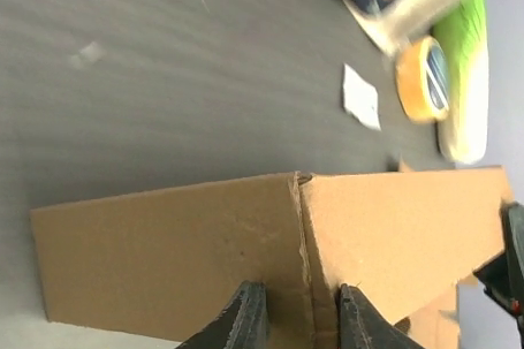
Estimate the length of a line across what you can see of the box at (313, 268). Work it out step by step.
Actual size ≈ 23.7 cm
Endpoints: (41, 275), (479, 265)
Apparent size = sqrt((479 - 41)^2 + (275 - 265)^2) = 438 px
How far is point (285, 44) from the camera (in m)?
0.400
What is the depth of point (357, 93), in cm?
50.0
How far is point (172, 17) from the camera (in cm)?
30.3
